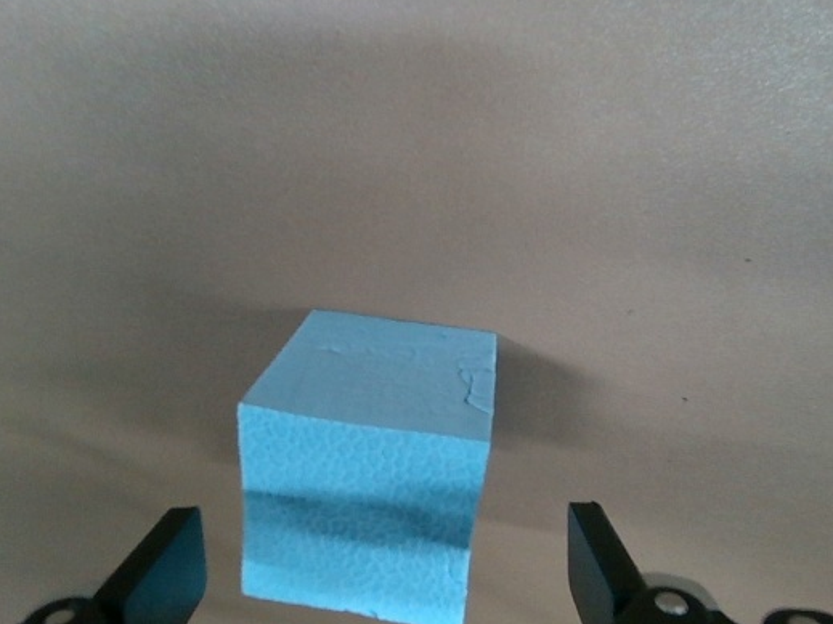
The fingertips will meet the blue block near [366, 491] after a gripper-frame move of 0.4 cm left, 1.5 cm up and 1.7 cm back.
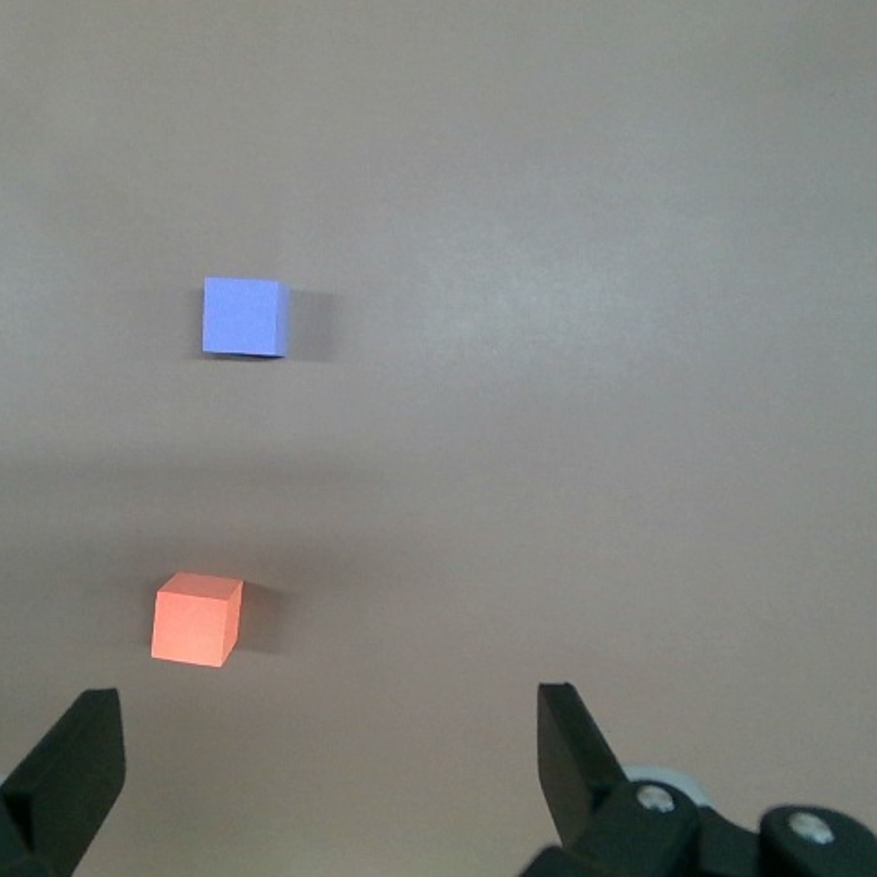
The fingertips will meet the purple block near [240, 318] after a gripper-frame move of 9.6 cm left, 11.1 cm up and 42.4 cm forward.
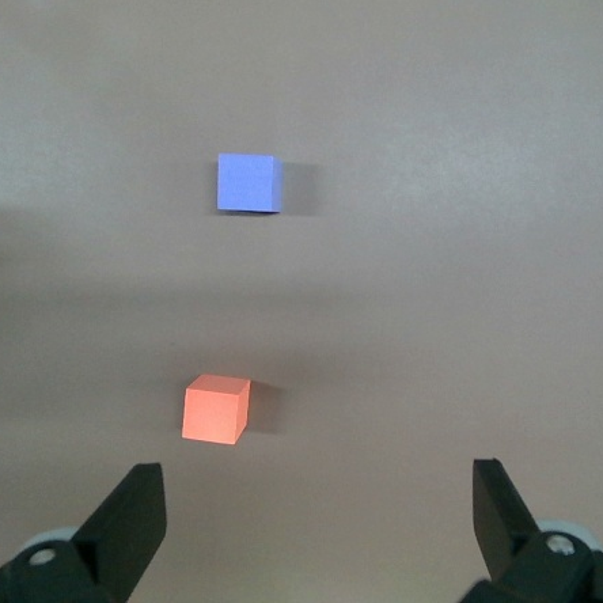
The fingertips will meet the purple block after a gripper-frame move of 9.9 cm left, 11.8 cm up and 42.0 cm forward.
